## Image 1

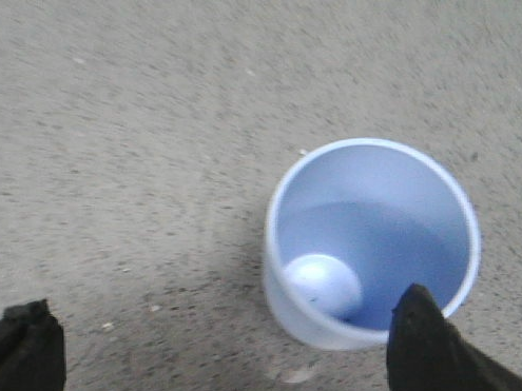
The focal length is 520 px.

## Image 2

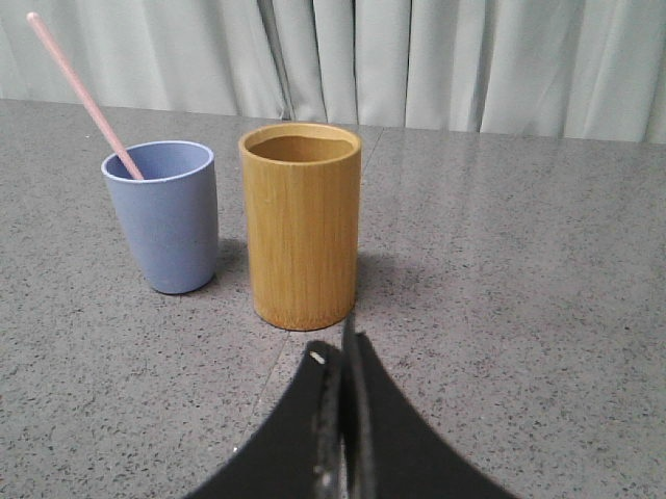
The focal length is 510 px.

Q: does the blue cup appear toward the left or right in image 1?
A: Right.
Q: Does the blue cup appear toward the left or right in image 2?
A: Left.
